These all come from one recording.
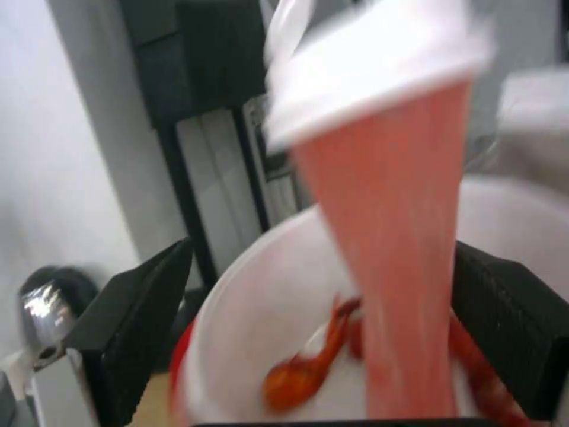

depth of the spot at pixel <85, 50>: 66.5cm
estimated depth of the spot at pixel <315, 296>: 25.5cm
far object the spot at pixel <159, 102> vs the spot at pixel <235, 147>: The spot at pixel <235, 147>
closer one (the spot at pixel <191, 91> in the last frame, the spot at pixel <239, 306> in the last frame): The spot at pixel <239, 306> in the last frame
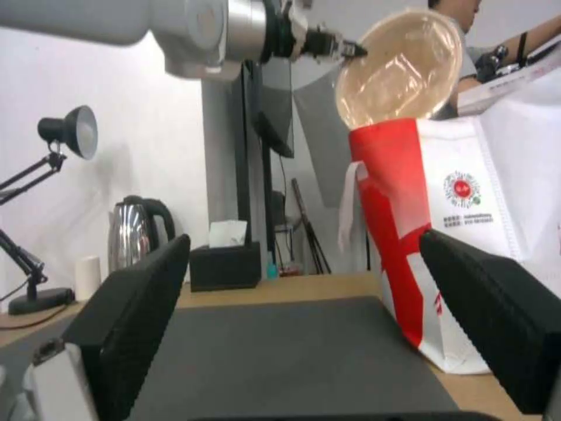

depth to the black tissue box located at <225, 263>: 85.0cm
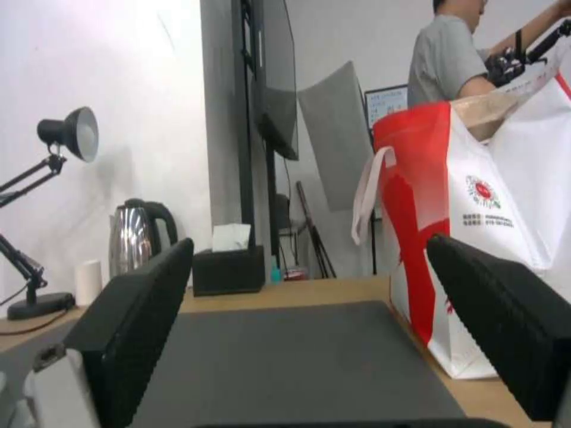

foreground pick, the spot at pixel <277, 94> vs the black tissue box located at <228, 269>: The black tissue box located at <228, 269>
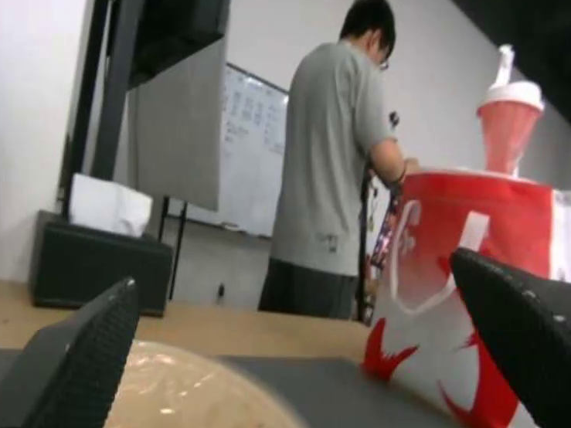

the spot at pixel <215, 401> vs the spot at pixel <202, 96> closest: The spot at pixel <215, 401>
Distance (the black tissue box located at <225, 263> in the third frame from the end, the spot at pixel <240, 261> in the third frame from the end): 4.6cm
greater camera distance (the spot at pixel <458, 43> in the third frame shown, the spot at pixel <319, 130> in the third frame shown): The spot at pixel <319, 130> in the third frame shown
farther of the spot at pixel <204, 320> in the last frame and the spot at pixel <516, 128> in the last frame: The spot at pixel <204, 320> in the last frame
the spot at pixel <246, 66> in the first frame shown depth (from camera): 103.7cm
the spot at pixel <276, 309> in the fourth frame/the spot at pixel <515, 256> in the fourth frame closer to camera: The spot at pixel <515, 256> in the fourth frame
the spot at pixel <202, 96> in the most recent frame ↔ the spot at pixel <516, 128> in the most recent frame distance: 129.7cm
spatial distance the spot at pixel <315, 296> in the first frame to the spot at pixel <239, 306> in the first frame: 6.7cm
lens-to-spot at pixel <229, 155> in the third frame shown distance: 113.7cm
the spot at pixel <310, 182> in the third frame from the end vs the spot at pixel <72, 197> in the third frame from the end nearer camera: The spot at pixel <72, 197> in the third frame from the end
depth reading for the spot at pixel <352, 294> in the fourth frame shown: 135.5cm
